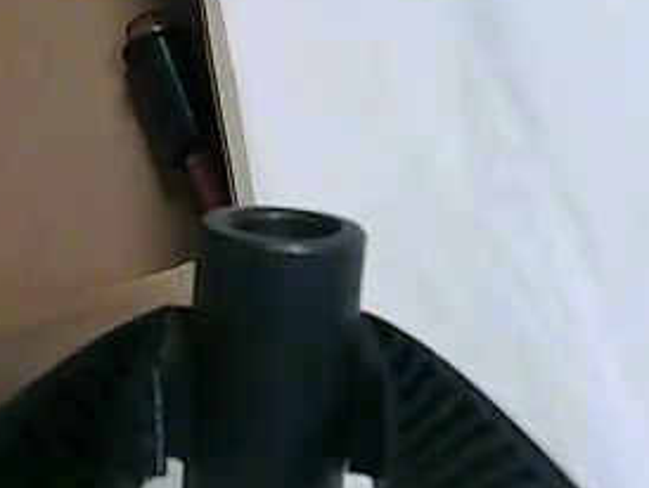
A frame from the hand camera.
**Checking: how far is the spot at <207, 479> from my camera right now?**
134 mm

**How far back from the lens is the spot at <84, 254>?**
289 mm

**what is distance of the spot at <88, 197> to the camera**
295 mm

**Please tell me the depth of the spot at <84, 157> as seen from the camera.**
299 mm

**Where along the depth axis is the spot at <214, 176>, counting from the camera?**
284 mm

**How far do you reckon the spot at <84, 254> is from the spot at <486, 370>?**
111 mm

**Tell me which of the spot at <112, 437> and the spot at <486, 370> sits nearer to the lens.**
the spot at <112, 437>

